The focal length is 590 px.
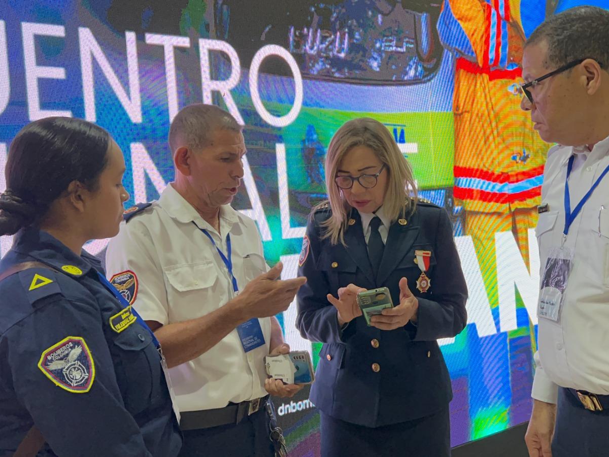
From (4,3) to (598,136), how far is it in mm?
2234

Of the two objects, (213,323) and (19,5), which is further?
(19,5)

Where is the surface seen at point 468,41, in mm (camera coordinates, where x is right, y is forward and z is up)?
(1078, 3796, 1232)

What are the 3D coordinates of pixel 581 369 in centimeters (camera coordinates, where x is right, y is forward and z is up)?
(74, 153, -38)

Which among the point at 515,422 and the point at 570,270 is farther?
the point at 515,422

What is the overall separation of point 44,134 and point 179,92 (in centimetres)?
148

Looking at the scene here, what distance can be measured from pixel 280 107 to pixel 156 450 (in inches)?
79.4

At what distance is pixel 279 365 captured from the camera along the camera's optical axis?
1940 millimetres

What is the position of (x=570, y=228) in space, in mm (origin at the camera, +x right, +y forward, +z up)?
(773, 1656, 1)

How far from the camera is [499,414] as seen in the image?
387 centimetres

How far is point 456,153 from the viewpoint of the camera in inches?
147

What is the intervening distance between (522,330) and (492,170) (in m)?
1.13

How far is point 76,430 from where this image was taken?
3.92 feet

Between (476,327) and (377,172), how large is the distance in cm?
195

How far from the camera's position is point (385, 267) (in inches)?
85.0

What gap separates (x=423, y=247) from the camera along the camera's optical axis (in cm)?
218

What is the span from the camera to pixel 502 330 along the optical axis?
3.87 m

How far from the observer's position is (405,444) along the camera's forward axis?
6.82ft

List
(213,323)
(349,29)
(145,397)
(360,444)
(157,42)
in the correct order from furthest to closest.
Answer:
(349,29), (157,42), (360,444), (213,323), (145,397)

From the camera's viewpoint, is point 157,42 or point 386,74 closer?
point 157,42

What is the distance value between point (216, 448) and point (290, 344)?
1.28 meters

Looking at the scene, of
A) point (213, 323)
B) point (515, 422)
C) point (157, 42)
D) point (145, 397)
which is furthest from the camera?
point (515, 422)

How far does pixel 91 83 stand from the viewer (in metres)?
2.53
